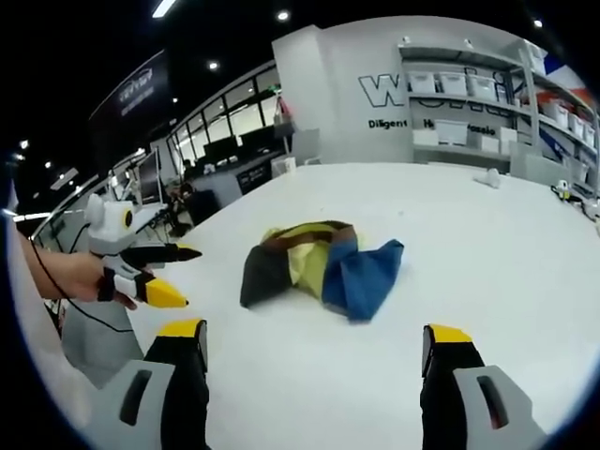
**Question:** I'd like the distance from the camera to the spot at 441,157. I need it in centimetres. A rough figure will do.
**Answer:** Approx. 190 centimetres.

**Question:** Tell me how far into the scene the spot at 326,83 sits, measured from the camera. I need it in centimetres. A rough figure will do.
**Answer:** Approx. 203 centimetres.

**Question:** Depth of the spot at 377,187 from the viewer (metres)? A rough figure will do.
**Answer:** Approx. 0.67 metres.

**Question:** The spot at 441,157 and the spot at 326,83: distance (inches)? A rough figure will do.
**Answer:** Approx. 68 inches.

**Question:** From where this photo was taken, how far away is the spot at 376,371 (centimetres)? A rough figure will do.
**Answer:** Approx. 19 centimetres.

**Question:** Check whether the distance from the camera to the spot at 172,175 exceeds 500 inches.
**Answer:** No.

